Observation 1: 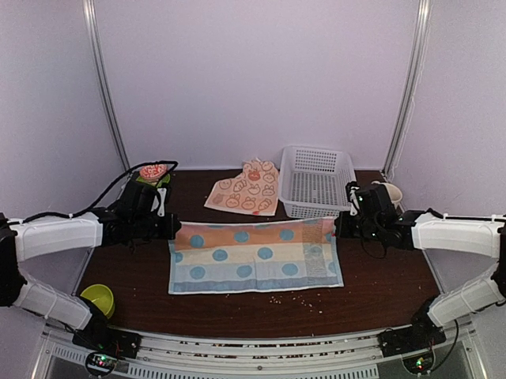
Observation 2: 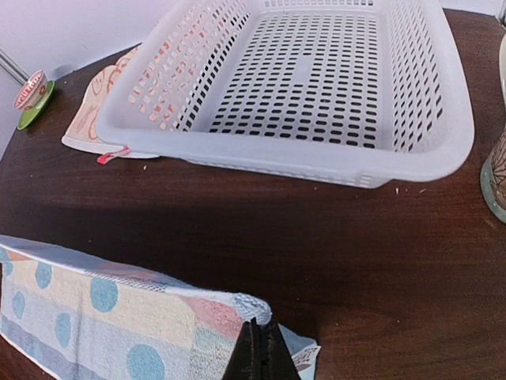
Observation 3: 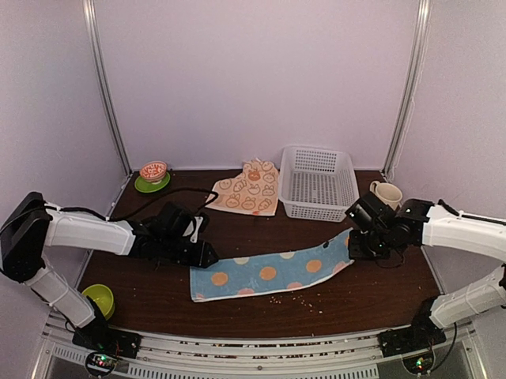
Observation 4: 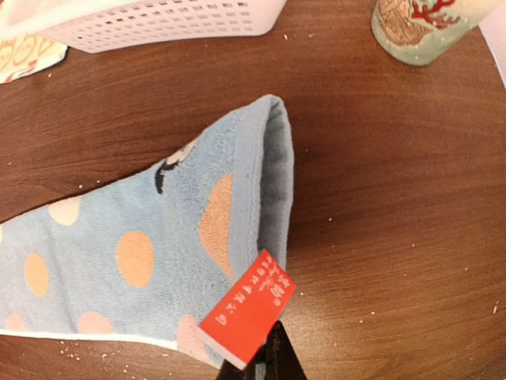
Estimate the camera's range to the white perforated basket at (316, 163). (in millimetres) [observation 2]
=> ~123 millimeters.
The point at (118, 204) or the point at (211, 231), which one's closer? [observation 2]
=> The point at (211, 231).
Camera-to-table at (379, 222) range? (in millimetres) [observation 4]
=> ~192 millimeters.
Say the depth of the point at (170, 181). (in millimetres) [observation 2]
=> ~275 millimeters.
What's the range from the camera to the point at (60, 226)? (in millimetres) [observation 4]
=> ~197 millimeters.
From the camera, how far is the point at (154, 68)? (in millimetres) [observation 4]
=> ~216 millimeters.
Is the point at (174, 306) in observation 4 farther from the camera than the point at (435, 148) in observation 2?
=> Yes.
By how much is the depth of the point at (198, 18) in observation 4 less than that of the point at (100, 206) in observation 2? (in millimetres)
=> 121 millimeters.
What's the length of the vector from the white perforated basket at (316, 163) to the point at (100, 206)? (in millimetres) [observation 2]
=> ~279 millimeters.
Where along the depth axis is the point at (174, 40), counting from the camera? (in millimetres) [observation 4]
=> ~218 millimeters.
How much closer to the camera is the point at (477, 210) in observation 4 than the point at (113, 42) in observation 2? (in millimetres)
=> 288 millimeters.
